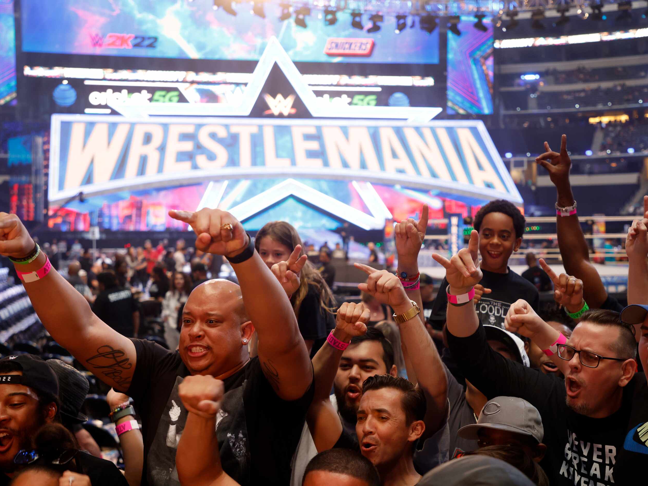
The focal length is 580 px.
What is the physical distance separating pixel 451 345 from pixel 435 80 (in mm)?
13519

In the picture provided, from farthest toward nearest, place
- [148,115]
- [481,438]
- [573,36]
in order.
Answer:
[573,36] → [148,115] → [481,438]

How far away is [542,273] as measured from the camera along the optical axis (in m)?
6.25

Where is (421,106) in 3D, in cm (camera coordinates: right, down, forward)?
(236, -330, 1407)

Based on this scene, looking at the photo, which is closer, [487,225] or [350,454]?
[350,454]

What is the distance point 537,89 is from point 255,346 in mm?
22167

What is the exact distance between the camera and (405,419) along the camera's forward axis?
172 centimetres

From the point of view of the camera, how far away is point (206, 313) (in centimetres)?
165

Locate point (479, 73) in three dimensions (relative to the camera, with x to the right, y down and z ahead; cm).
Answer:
(391, -425, 1461)

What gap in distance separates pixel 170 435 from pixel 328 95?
42.5 ft

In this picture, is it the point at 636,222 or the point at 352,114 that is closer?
the point at 636,222

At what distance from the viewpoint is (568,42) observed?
21.4 meters

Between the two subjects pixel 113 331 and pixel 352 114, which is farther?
pixel 352 114

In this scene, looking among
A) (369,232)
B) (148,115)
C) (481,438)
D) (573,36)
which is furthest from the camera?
(573,36)

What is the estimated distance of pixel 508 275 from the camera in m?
2.72

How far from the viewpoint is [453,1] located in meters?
13.6

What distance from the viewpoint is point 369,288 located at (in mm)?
1857

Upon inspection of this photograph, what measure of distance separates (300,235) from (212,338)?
1338 centimetres

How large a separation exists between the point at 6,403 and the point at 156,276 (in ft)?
21.8

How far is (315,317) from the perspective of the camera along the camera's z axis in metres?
2.42

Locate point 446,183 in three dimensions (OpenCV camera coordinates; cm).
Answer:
(263, -128, 1249)

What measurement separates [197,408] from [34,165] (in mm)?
14559

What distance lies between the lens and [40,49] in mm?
13528
